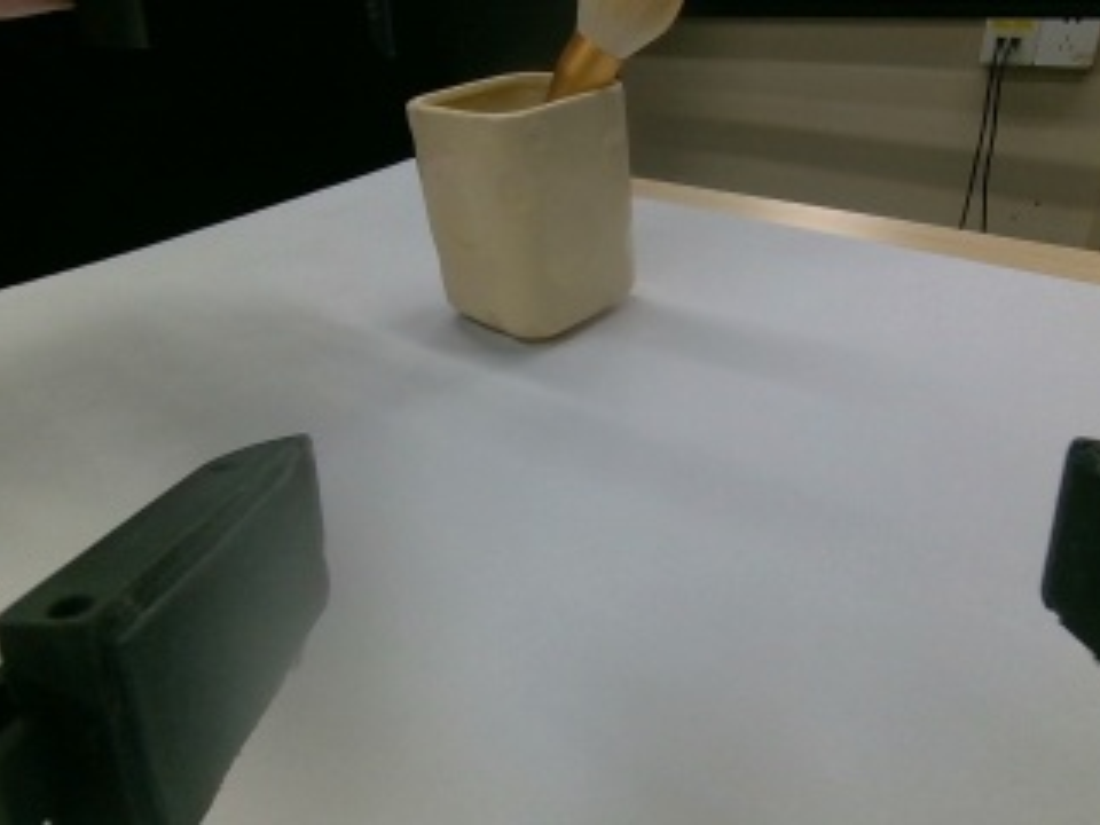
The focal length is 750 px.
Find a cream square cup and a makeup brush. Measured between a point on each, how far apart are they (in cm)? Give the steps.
Cream square cup: pixel (520, 156), depth ≈ 31.1 cm
Makeup brush: pixel (586, 67), depth ≈ 32.8 cm
Gap across the image ≈ 5.3 cm
Depth gap = 32.8 − 31.1 = 1.7 cm
Total distance = √(gap across the image² + depth gap²) = √(5.3² + 1.7²) = 5.6 cm
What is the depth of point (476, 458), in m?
0.289
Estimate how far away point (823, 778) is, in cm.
17.4
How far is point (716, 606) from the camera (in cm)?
22.0
